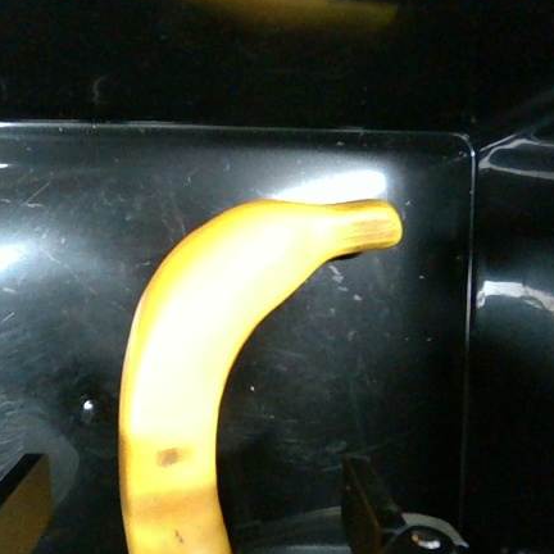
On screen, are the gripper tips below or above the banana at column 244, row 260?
Below.
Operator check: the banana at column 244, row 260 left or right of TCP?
Right.
